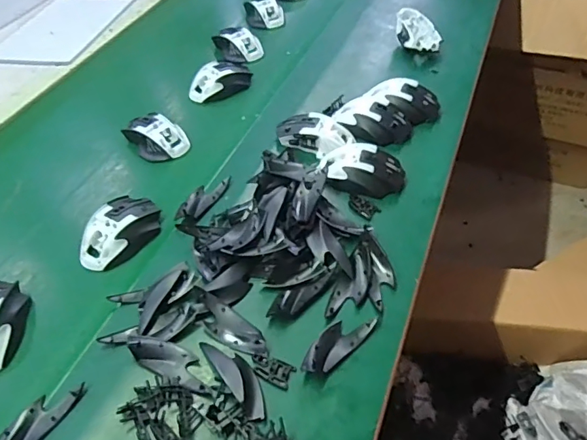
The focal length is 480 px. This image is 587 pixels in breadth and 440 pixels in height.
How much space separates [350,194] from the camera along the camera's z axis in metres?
0.642

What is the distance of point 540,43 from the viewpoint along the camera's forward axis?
121.4 cm

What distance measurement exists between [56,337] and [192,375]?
164 millimetres

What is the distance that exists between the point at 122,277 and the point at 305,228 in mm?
222

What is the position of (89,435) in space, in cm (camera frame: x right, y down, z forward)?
(-18.7, 19.8, 42.6)

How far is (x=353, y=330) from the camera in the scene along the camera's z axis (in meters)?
0.506

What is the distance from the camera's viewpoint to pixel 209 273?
53.8cm

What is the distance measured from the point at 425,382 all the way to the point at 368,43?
2.113 feet

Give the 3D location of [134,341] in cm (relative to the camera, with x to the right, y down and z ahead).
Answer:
(-15.9, 12.1, 46.8)

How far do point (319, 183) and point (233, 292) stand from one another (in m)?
0.179

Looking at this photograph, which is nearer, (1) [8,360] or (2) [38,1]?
(1) [8,360]

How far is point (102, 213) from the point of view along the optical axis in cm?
58.0

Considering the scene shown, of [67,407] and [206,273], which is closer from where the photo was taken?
[67,407]

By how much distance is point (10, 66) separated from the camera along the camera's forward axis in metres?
0.870

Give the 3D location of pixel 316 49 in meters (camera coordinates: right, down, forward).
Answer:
(0.041, -0.320, 0.917)

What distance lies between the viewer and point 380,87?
2.546 feet

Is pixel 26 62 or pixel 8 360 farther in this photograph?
pixel 26 62

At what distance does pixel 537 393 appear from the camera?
86.1 cm

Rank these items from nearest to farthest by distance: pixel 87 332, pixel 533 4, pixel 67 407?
1. pixel 67 407
2. pixel 87 332
3. pixel 533 4

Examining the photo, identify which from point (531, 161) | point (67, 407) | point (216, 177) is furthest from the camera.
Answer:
point (531, 161)

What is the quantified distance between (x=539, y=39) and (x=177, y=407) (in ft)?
3.977

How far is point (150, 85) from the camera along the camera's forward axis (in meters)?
1.253

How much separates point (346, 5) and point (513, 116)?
2.385 feet
